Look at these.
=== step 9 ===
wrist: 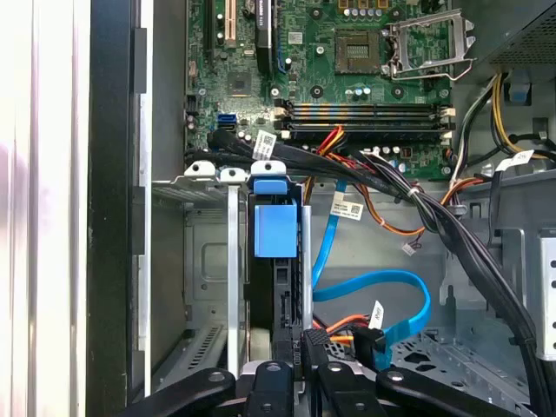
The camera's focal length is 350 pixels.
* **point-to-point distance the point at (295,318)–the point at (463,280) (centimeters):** 16.6
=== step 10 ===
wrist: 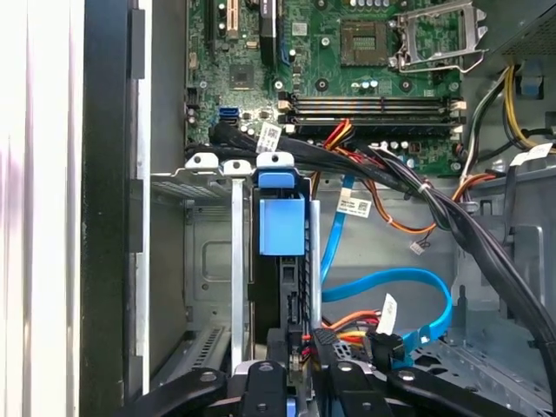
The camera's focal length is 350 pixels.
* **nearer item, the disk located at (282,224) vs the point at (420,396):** point at (420,396)
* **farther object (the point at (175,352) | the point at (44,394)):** point at (44,394)
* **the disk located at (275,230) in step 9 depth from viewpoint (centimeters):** 17.1
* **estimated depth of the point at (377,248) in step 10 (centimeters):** 31.7
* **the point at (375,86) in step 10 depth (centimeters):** 29.9
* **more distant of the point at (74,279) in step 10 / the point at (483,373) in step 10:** point at (74,279) in step 10
